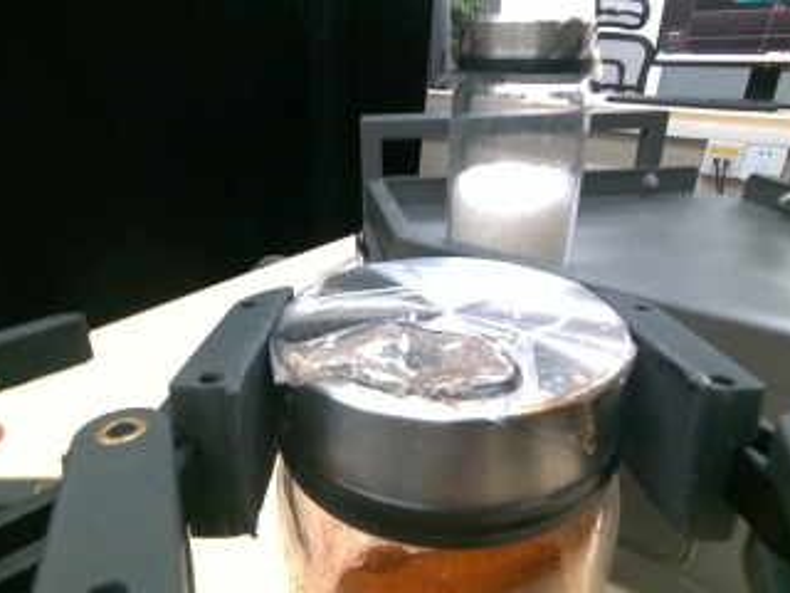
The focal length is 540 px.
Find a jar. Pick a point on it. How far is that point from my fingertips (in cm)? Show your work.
Where the fingertips would meet: pixel (433, 327), depth ≈ 11.2 cm
Jar: pixel (453, 359), depth ≈ 7.8 cm
Ahead = object depth − fingertip depth = 7.8 − 11.2 = -3.4 cm
Right of the fingertips ≈ 0.0 cm
Down from the fingertips ≈ 0.3 cm
Straight-line distance = √(ahead² + right² + down²) = √((-3.4)² + 0.0² + 0.3²) = 3.4 cm
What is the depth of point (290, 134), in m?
1.564
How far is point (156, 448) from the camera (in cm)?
6.3
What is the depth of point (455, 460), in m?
0.067
